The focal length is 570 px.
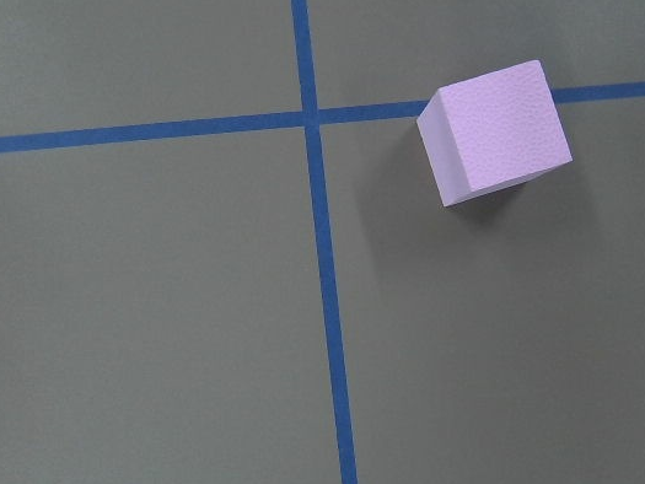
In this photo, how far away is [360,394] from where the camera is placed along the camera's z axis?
1.185ft

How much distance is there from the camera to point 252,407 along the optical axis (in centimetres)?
35.8

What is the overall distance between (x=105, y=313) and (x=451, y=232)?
0.738 feet

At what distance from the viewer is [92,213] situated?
0.36 meters

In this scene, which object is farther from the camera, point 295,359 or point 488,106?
point 295,359

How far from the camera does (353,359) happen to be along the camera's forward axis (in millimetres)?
362

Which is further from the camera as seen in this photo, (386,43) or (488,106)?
(386,43)

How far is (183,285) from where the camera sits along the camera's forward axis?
360 mm

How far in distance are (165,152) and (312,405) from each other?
0.607 ft

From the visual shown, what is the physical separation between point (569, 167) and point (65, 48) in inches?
13.07

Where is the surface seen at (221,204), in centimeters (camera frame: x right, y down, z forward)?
(-6.4, -2.4, 36.3)

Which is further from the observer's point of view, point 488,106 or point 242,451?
point 242,451

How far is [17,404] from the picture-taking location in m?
0.35

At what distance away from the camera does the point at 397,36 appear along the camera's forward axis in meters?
0.37

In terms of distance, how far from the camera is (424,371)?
1.192 feet

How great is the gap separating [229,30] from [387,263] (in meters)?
0.18

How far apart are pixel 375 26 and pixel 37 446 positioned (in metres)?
0.34

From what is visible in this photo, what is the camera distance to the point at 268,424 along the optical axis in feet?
1.17

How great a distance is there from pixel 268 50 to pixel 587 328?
275 millimetres

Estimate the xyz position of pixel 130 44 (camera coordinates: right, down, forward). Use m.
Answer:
(-0.121, -0.124, 0.366)

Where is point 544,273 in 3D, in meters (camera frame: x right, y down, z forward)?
(0.146, 0.021, 0.369)
